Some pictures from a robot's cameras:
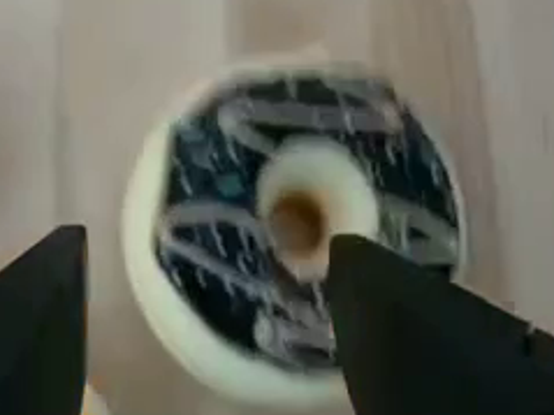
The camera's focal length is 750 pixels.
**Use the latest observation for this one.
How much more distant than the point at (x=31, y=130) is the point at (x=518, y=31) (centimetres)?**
The point at (x=518, y=31) is 5.3 cm farther back.

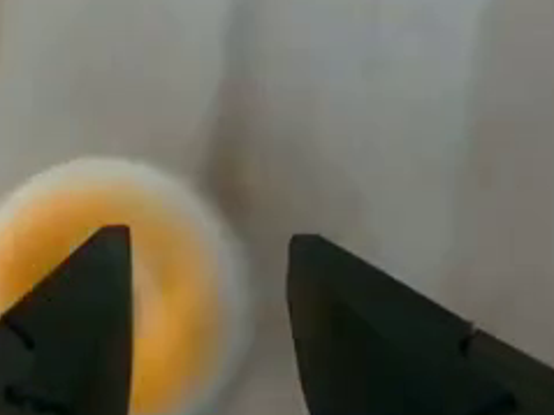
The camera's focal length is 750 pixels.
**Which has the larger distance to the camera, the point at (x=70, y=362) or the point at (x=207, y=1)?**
The point at (x=207, y=1) is the farther one.

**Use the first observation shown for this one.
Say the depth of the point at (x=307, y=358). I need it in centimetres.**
17.0 cm, roughly.

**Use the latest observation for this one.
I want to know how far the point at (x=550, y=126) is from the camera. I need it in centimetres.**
Looks like 14.8 cm.

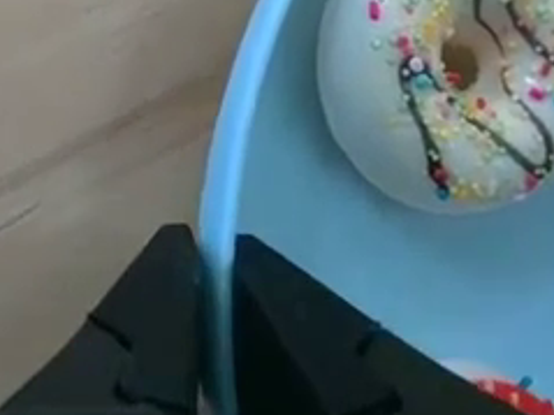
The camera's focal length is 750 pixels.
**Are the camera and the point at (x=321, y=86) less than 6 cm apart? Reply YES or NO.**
NO.

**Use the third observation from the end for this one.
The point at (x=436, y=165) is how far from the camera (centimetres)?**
I'd estimate 18.5 cm.

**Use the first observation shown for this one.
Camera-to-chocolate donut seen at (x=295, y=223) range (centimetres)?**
Looks like 17.6 cm.

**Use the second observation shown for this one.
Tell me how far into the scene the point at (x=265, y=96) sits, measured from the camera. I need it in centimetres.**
About 14.2 cm from the camera.

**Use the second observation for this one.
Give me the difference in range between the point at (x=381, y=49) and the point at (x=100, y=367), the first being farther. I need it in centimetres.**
The point at (x=381, y=49) is farther by 7.5 cm.

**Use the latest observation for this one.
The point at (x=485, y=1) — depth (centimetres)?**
11.6 cm or so.

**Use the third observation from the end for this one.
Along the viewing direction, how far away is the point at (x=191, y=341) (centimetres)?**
16.7 cm.

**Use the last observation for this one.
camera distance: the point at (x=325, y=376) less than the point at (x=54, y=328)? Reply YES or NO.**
YES.

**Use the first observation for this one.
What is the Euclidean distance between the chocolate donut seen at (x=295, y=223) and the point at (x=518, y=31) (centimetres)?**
My estimate is 10.6 cm.

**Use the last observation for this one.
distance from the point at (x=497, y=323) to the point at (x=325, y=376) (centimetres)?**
Straight line: 8.2 cm.

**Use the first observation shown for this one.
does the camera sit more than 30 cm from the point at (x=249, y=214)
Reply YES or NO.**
NO.

